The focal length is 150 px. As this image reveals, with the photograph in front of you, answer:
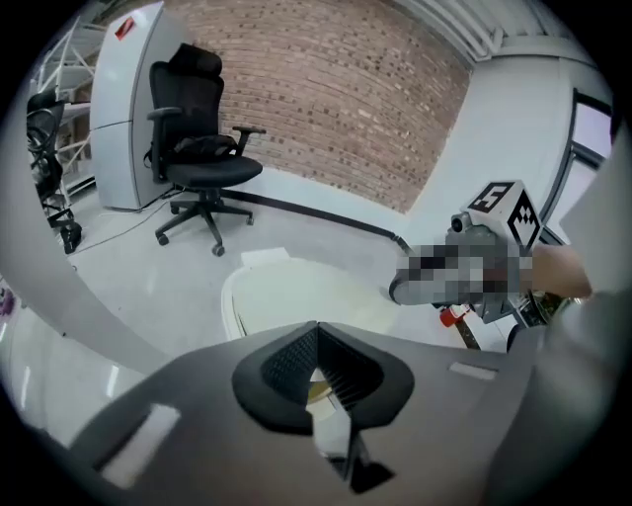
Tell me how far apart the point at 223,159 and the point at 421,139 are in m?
1.765

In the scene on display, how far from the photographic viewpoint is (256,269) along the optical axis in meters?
0.271

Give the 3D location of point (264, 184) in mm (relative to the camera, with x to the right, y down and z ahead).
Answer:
(-470, -618, 1280)

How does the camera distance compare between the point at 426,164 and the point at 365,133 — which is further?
the point at 426,164

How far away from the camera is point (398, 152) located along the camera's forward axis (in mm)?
1209

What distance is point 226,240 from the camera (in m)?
0.864

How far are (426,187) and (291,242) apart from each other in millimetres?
1654

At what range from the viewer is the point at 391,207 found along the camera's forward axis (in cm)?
158.9

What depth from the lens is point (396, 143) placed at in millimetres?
1156

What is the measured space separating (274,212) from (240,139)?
66.8cm

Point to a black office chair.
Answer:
[202, 163]

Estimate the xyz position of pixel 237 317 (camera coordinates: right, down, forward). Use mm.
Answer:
(-112, 97, 192)

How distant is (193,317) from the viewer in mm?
468

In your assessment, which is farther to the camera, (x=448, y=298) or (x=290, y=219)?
(x=290, y=219)

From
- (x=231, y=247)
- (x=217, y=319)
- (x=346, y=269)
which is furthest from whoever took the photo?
(x=346, y=269)

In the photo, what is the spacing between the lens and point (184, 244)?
0.712 meters

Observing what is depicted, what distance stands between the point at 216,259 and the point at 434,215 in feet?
6.400

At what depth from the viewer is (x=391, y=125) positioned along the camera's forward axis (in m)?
1.042

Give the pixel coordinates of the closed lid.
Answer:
(295, 296)
